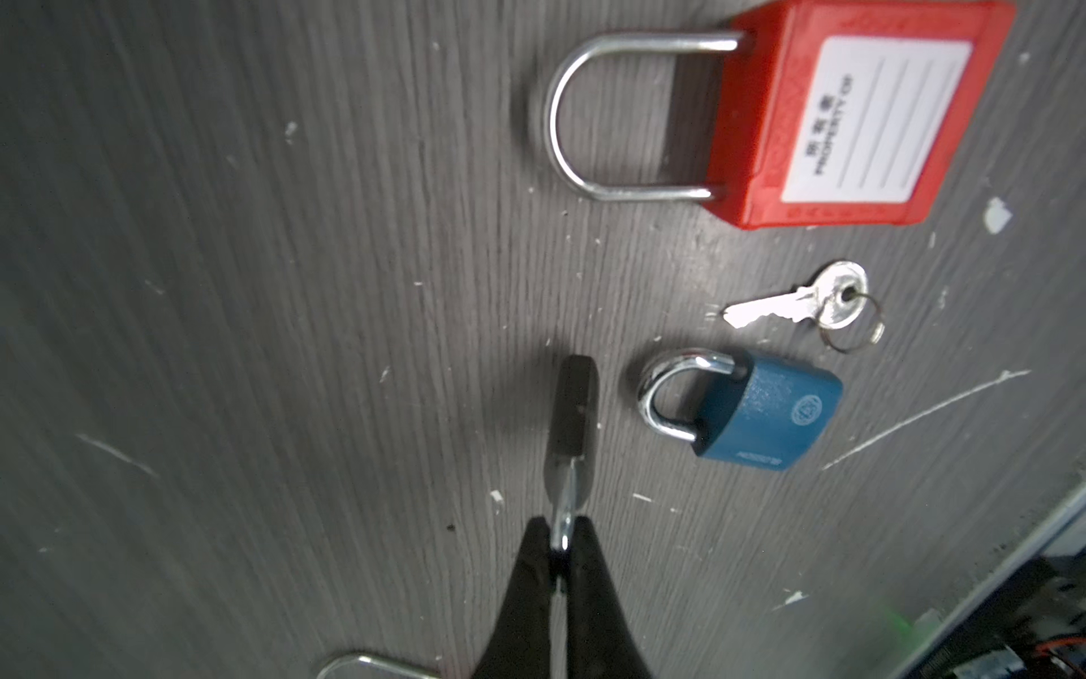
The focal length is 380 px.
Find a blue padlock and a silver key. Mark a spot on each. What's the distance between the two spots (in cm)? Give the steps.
Blue padlock: at (771, 402), depth ~ 11.5 cm
Silver key: at (820, 303), depth ~ 11.6 cm
Gap across the image ~ 3.2 cm
Depth gap = 11.6 - 11.5 = 0.1 cm
Straight-line distance = sqrt(gap across the image**2 + depth gap**2) = sqrt(3.2**2 + 0.1**2) = 3.2 cm
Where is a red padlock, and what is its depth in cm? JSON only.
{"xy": [854, 83], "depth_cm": 7.1}
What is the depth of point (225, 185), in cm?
8.6
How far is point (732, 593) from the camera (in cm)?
19.3
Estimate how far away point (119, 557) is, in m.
0.136
